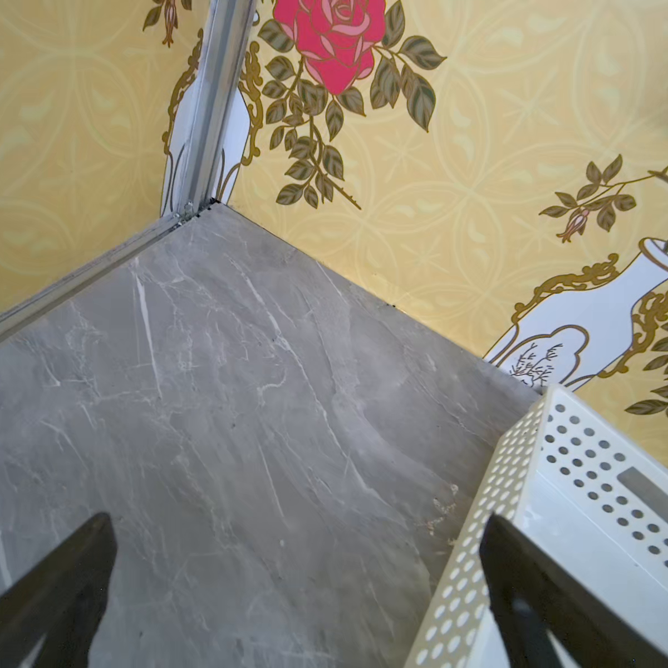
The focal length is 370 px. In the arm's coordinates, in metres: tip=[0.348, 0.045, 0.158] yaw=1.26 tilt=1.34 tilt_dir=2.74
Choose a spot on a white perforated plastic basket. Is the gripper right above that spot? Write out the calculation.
White perforated plastic basket: at (624, 525)
Going straight down, the gripper lands at: (180, 661)
Offset right in the picture ≈ 0.395 m
Offset up in the picture ≈ 0.111 m
Picture right, in the arm's axes = (cos(yaw), sin(yaw)) = (cos(1.26), sin(1.26)) = (0.306, 0.952)
Picture up, in the arm's axes = (-sin(yaw), cos(yaw)) = (-0.952, 0.306)
Move = offset right × picture right + offset up × picture up = 0.395 × (0.306, 0.952) + 0.111 × (-0.952, 0.306) = (0.015, 0.410) m
Goal = tip + move = (0.348, 0.045) + (0.015, 0.410) = (0.363, 0.455) m
Length of the move = √(0.015² + 0.410²) = 0.410 m
Lined up (within 0.02 m)? 0.410 ≥ 0.02, so no
